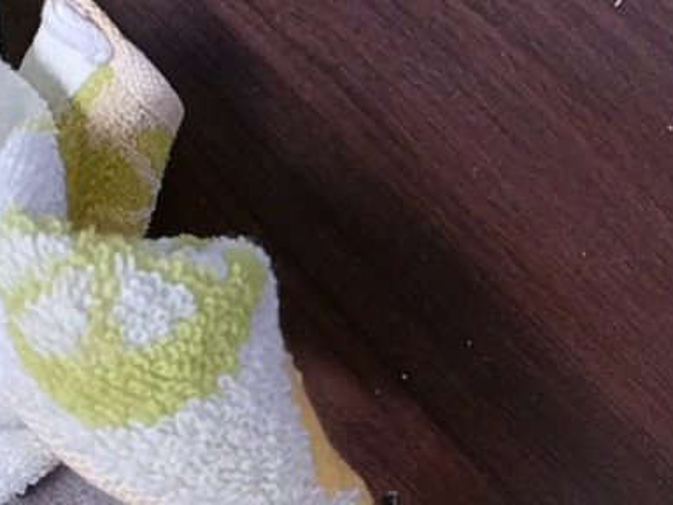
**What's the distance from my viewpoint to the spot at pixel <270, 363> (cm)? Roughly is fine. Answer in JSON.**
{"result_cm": 7}

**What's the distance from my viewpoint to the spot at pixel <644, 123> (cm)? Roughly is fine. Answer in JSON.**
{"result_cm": 14}

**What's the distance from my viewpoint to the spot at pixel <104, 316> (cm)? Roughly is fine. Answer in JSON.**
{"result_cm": 6}

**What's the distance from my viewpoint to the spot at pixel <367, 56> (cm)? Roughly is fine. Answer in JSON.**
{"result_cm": 14}

